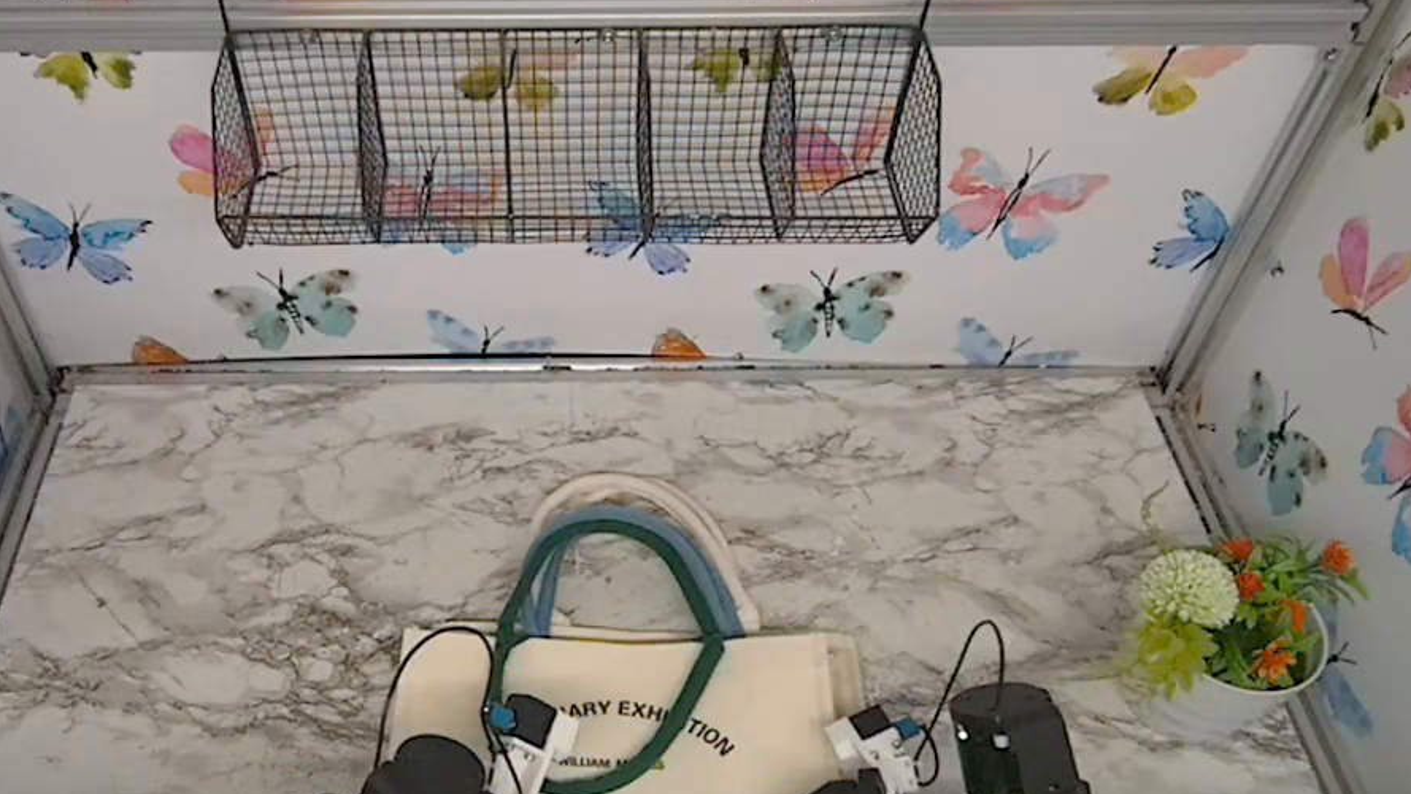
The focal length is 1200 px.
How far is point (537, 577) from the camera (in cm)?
102.4
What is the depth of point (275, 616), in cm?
104.9
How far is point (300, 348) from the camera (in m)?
1.266
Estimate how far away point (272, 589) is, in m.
1.073
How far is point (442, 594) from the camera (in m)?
1.063
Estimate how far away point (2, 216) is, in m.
1.120
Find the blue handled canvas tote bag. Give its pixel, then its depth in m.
(549, 580), 1.036 m
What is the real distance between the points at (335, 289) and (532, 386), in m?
0.223
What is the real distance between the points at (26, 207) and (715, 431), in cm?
69.2
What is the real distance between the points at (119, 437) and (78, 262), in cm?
17.4
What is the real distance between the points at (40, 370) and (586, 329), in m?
0.567
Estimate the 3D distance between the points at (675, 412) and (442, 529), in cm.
28.2
